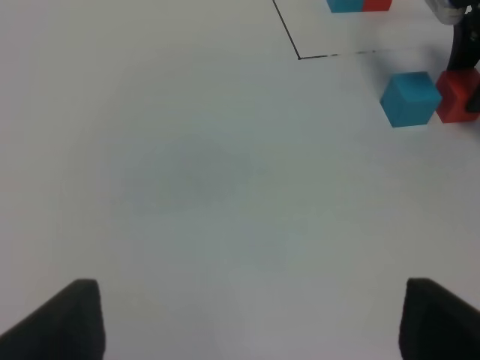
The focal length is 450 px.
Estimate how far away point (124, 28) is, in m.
0.509
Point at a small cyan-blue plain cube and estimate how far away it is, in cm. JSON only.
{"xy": [410, 100], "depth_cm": 44.2}
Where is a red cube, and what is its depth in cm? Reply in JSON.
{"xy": [457, 85], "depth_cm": 45.9}
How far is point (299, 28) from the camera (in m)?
0.544
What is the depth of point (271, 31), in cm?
53.6
